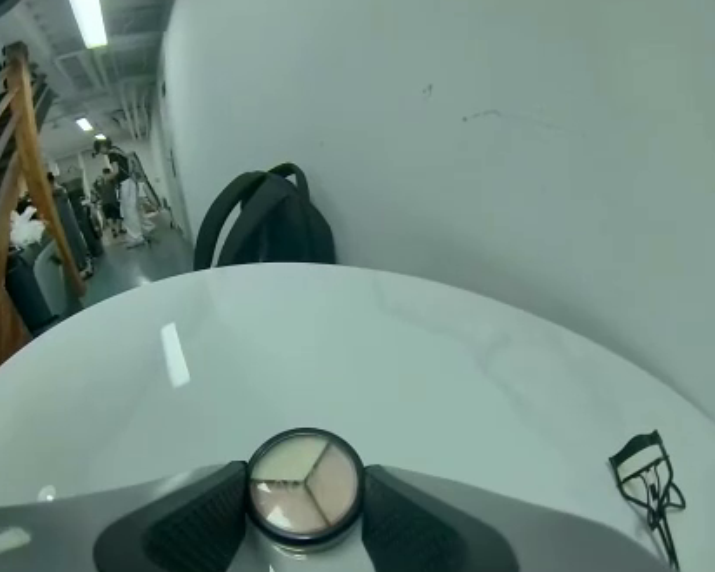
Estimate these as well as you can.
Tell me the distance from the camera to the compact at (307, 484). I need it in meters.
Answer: 0.077 meters
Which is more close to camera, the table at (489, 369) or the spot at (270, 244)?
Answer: The table at (489, 369)
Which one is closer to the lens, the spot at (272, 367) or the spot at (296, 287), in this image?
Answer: The spot at (272, 367)
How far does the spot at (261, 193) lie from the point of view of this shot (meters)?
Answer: 0.459 meters
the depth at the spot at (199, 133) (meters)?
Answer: 1.220 meters
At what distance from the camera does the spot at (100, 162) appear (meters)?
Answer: 2.375 meters
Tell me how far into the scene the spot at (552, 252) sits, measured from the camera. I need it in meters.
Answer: 0.259 meters
